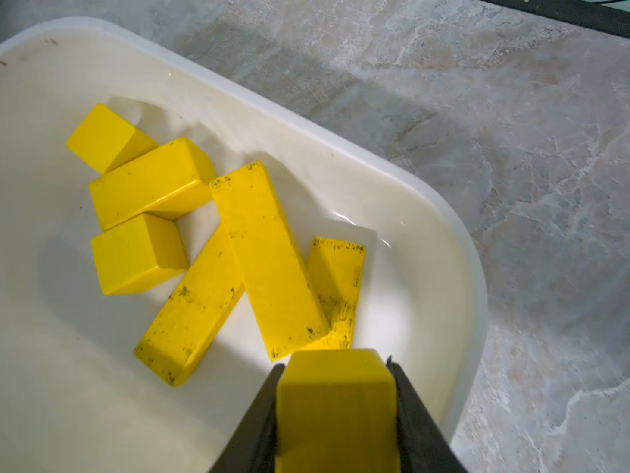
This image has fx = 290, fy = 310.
Input: Which way is the white tray at (x=31, y=385), left or right of the gripper jaws?
Output: left
Input: In the wrist-mounted camera's picture, how far above or below the tool's aim does the white tray at (x=31, y=385) appear? (in mm)
Output: down by 40 millimeters
Input: In gripper-forward terms, how far away is the white tray at (x=31, y=385) from the tips? (in mm)
Output: 25 millimeters
